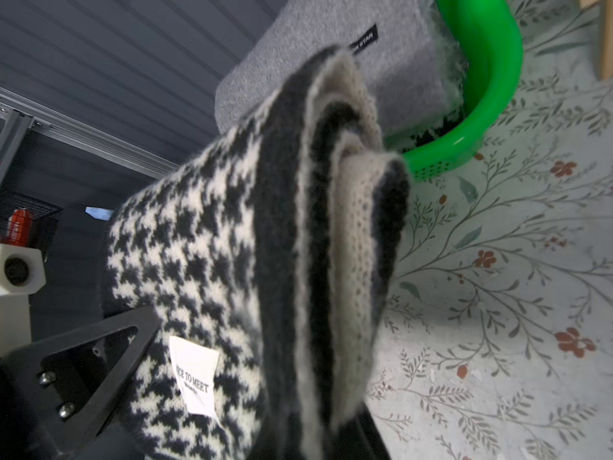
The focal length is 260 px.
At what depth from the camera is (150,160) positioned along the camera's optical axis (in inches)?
29.35

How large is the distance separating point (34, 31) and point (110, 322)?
57.9 cm

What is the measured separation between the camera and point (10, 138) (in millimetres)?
537

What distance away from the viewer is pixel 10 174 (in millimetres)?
546

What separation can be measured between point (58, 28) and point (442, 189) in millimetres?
664

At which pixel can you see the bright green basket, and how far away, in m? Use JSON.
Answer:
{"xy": [494, 99], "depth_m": 0.171}

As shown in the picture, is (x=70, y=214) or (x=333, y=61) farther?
(x=70, y=214)

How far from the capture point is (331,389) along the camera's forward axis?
64 millimetres

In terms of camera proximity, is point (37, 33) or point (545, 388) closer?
point (545, 388)

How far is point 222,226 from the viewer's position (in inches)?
4.13

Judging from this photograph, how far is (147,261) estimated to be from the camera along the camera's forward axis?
0.526 feet

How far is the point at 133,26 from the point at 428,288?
59.8 centimetres

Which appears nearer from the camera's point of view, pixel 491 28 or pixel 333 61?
pixel 333 61

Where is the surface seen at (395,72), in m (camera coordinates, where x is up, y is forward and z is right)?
(0.121, 0.209, 0.073)

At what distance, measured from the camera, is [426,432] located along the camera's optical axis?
0.234m

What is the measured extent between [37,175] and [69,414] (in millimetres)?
656

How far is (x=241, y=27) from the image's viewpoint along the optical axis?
1.469 feet

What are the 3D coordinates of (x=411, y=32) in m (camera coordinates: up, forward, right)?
(0.156, 0.213, 0.089)
